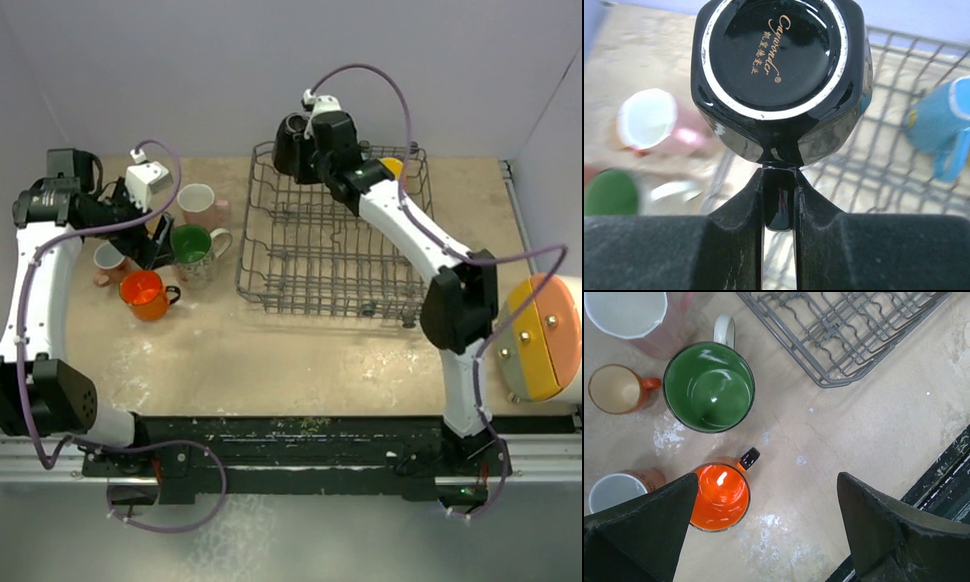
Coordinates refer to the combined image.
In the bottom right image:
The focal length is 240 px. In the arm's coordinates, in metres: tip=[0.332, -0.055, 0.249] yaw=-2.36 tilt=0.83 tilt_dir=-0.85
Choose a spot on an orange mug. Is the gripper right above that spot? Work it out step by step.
Orange mug: pixel (719, 496)
Where the gripper would land: (763, 454)
Error right in the picture ≈ -0.071 m
Error up in the picture ≈ -0.067 m
Picture right, in the arm's axes = (cos(yaw), sin(yaw)) = (cos(-2.36), sin(-2.36)) = (-0.710, -0.704)
Picture up, in the arm's axes = (-sin(yaw), cos(yaw)) = (0.704, -0.710)
Move = error right · picture right + error up · picture up = -0.071 · (-0.710, -0.704) + (-0.067) · (0.704, -0.710) = (0.003, 0.098) m
Target = tip + move = (0.332, -0.055) + (0.003, 0.098) = (0.335, 0.043) m
Length of the move = √(0.003² + 0.098²) = 0.098 m
Lined up (within 0.02 m)? 0.098 ≥ 0.02, so no
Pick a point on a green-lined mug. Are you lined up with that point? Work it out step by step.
Green-lined mug: pixel (709, 387)
Where the gripper would land: (763, 454)
Error right in the picture ≈ -0.084 m
Error up in the picture ≈ 0.104 m
Picture right, in the arm's axes = (cos(yaw), sin(yaw)) = (cos(-2.36), sin(-2.36)) = (-0.710, -0.704)
Picture up, in the arm's axes = (-sin(yaw), cos(yaw)) = (0.704, -0.710)
Move = error right · picture right + error up · picture up = -0.084 · (-0.710, -0.704) + 0.104 · (0.704, -0.710) = (0.133, -0.015) m
Target = tip + move = (0.332, -0.055) + (0.133, -0.015) = (0.465, -0.070) m
Length of the move = √(0.133² + (-0.015)²) = 0.134 m
Lined up (within 0.02 m)? 0.134 ≥ 0.02, so no
